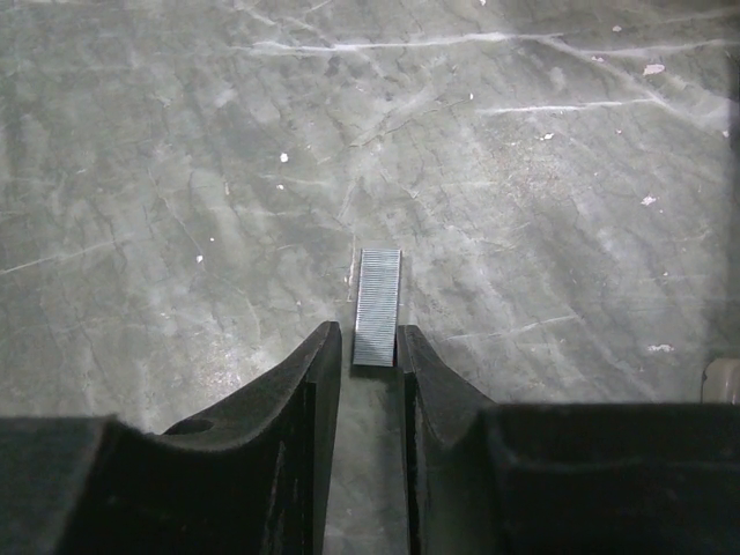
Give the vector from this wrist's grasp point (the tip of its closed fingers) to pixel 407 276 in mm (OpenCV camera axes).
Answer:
(12, -18, 10)

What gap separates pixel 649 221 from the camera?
0.507 ft

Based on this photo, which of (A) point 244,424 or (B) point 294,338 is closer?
(A) point 244,424

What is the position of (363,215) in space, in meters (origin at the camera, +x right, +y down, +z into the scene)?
(-0.002, -0.020, 0.166)

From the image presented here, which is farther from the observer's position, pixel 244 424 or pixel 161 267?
pixel 161 267

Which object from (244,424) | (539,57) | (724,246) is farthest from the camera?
(539,57)

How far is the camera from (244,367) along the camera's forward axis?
0.518 ft

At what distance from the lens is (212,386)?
0.157m

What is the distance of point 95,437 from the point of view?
3.4 cm

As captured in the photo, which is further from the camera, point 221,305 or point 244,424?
point 221,305

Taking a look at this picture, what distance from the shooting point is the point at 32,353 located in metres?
0.167

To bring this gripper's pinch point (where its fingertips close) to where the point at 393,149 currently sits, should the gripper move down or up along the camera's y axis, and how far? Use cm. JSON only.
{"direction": "up", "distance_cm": 6.1}

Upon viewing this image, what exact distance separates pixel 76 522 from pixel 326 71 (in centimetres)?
17.4

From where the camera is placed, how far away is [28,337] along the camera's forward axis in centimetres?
16.9

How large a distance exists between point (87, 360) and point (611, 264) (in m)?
0.169

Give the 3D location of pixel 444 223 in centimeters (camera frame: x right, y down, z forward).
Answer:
(2.4, -1.7, 16.2)

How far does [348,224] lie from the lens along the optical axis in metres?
0.166

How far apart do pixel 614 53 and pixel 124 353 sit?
0.635 feet

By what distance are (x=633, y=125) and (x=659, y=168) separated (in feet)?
0.056

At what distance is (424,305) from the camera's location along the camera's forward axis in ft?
0.512

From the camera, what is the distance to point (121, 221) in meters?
0.175

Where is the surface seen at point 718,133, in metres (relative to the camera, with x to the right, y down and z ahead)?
(0.115, -0.047, 0.159)

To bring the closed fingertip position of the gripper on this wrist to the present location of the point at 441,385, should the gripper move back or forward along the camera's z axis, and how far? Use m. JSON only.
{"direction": "back", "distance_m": 0.055}

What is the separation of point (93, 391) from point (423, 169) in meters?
0.128

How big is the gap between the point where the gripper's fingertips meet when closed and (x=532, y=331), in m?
0.050

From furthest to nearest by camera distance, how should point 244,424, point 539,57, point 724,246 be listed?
1. point 539,57
2. point 724,246
3. point 244,424

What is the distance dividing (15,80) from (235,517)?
21.1 centimetres
